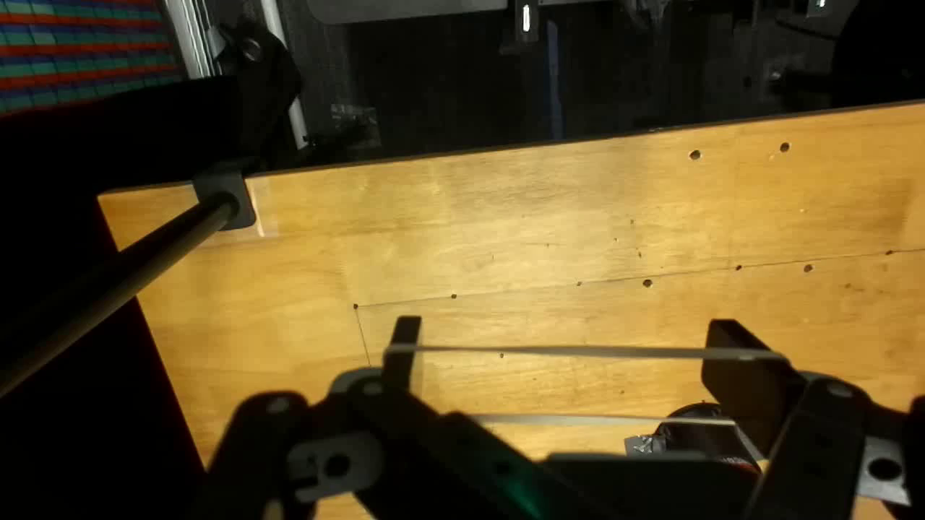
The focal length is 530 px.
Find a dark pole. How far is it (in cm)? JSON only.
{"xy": [40, 334], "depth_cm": 27.1}
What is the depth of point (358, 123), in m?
1.433
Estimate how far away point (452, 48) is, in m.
1.352
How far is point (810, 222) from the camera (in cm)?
51.6
